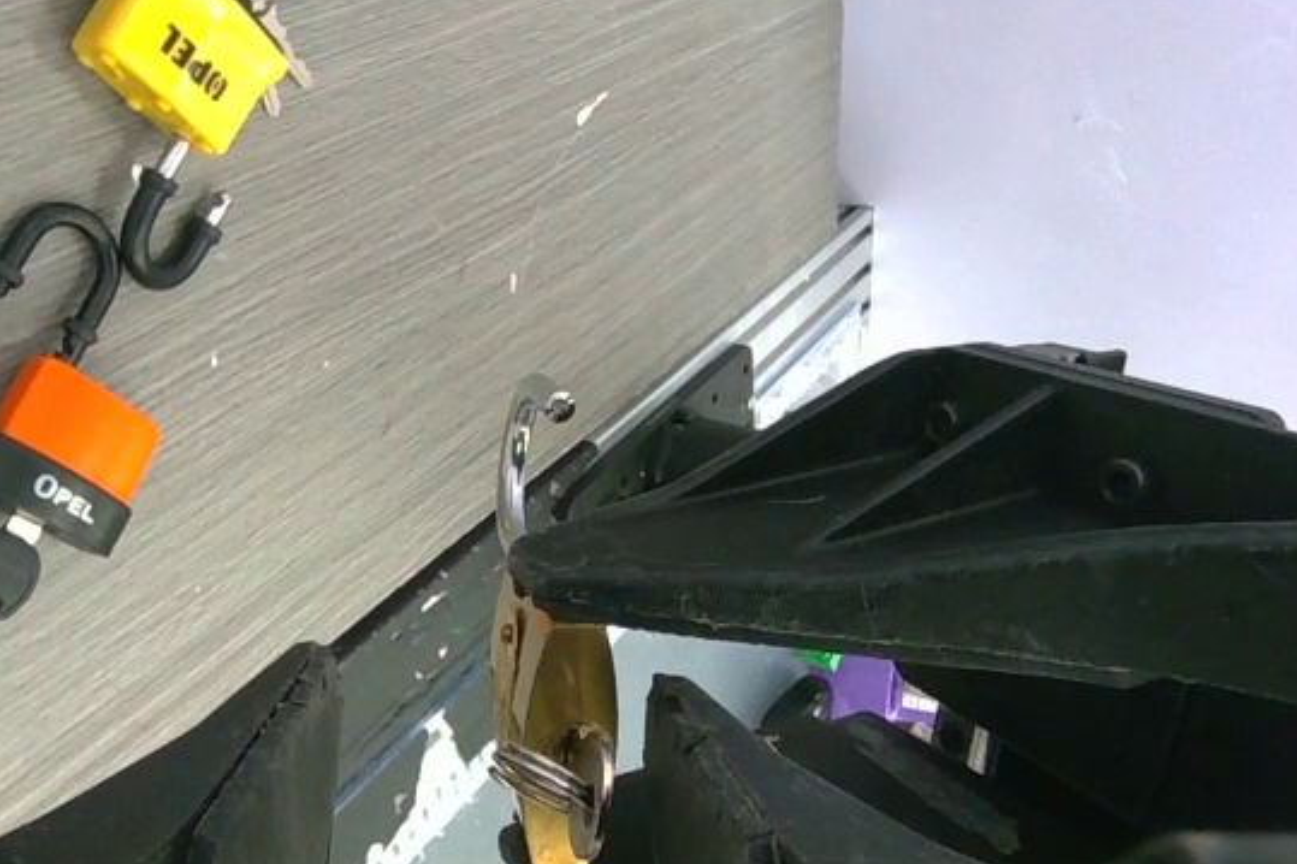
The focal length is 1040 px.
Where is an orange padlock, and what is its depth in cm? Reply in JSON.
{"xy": [54, 463], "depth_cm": 28.1}
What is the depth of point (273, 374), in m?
0.362
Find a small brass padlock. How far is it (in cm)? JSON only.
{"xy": [549, 655], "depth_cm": 13.2}
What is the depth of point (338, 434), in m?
0.395
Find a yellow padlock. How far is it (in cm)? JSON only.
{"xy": [174, 42], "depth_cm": 27.5}
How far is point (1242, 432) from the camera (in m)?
0.123
